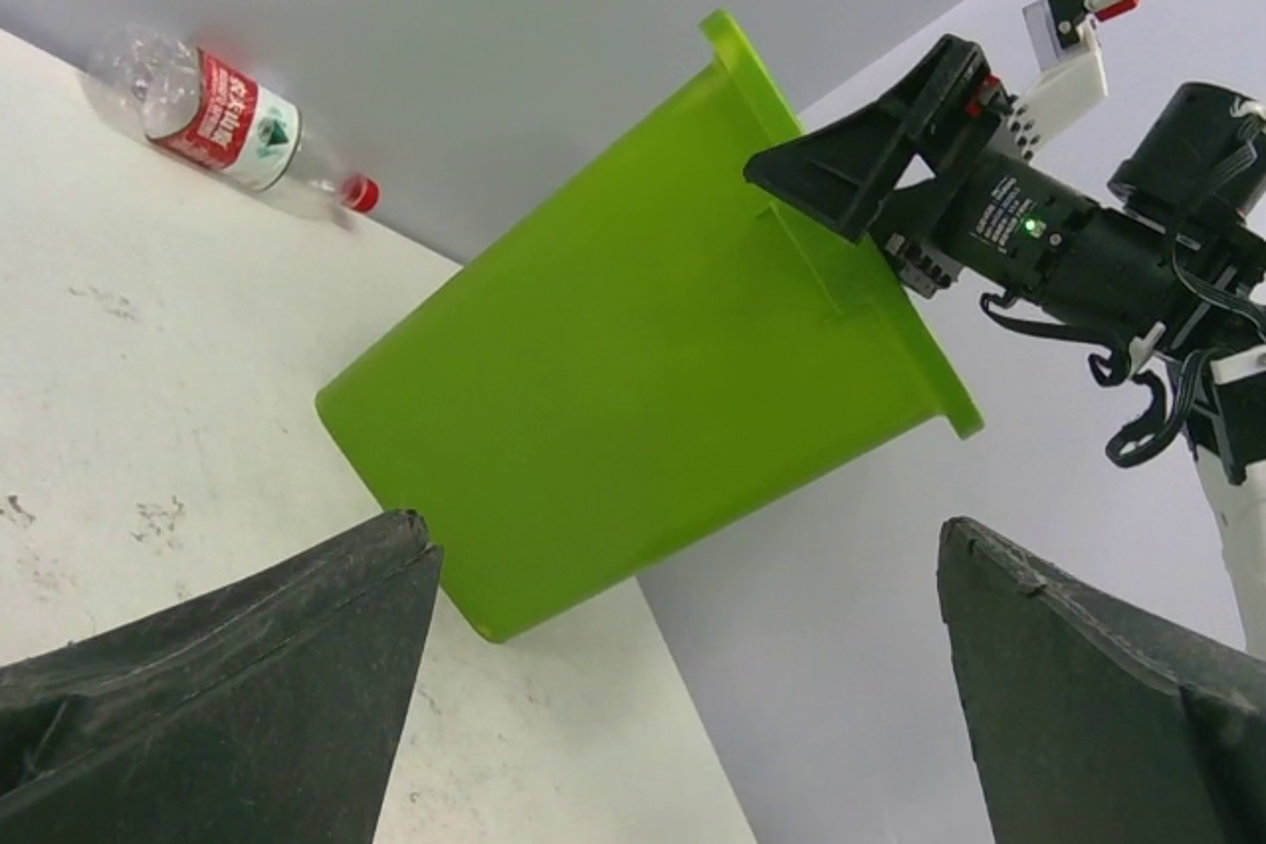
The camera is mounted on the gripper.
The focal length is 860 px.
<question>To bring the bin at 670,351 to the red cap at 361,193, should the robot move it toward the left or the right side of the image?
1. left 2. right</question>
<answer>1</answer>
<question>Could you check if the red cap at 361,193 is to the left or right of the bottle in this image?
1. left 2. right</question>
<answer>2</answer>
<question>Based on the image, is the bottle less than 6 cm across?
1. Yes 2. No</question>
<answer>2</answer>
